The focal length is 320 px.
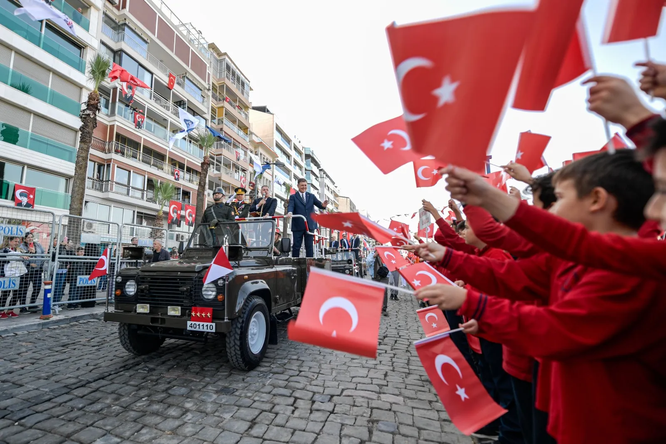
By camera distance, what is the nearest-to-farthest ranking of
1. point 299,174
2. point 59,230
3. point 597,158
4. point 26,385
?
point 597,158 → point 26,385 → point 59,230 → point 299,174

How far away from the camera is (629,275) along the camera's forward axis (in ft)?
3.23

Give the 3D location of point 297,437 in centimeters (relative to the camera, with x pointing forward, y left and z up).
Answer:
(263, 29, -174)

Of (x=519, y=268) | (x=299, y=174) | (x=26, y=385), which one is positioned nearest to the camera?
(x=519, y=268)

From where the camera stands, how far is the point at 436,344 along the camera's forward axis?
2.17 meters

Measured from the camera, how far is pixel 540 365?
1554 mm

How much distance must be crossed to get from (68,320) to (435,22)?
8.82 meters

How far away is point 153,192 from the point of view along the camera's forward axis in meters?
27.2

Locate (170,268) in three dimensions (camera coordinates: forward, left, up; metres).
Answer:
(4.31, 2.16, -0.62)

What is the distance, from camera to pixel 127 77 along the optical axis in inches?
576

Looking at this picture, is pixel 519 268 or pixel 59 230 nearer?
pixel 519 268

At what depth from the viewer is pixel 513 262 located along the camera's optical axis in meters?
1.90

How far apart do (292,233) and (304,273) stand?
1250 mm

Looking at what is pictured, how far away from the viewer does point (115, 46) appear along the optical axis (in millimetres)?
23891

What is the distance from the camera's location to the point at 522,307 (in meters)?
1.26

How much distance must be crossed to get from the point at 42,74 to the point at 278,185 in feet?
110

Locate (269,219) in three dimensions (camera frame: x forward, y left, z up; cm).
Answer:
(584, 115, 4)

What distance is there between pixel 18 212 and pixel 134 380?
6388 millimetres

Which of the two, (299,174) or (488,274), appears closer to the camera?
(488,274)

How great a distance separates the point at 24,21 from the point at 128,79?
31.1ft

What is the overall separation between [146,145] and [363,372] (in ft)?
92.9

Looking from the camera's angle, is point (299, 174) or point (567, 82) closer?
point (567, 82)

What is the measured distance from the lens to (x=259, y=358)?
171 inches
